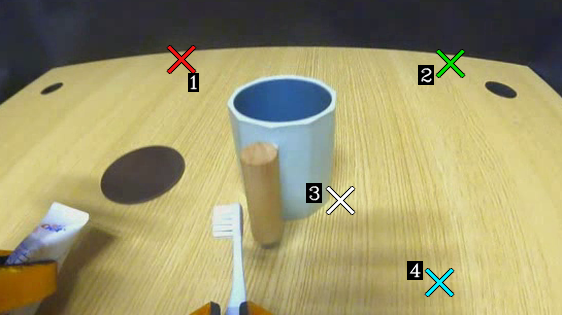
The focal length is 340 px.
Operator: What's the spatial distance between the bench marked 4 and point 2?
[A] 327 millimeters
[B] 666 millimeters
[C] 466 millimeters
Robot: C
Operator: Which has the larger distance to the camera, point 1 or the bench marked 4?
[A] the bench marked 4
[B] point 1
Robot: B
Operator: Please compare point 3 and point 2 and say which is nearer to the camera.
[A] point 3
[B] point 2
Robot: A
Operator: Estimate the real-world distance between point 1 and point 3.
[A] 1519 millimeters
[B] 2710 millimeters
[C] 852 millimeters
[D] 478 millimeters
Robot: D
